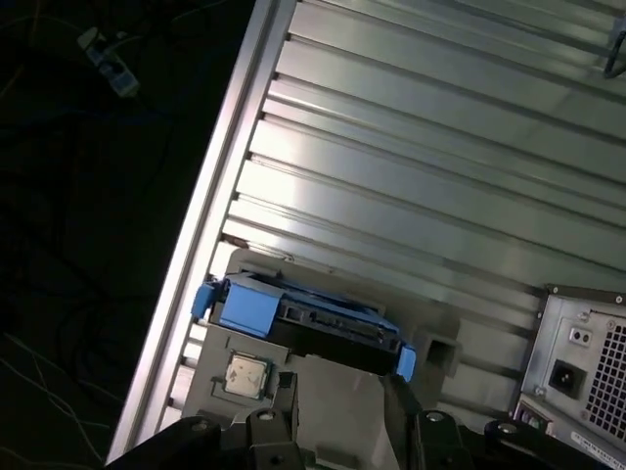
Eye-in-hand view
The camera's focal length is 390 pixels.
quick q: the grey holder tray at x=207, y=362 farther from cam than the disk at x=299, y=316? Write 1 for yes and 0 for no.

1

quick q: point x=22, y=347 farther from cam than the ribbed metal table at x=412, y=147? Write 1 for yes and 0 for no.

1

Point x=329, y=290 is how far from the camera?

Approx. 35.2 centimetres.

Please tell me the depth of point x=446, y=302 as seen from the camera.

Approx. 35.8 centimetres.

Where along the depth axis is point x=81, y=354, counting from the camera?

Approx. 116.3 centimetres.

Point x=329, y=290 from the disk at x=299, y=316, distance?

Approx. 15.0 centimetres.

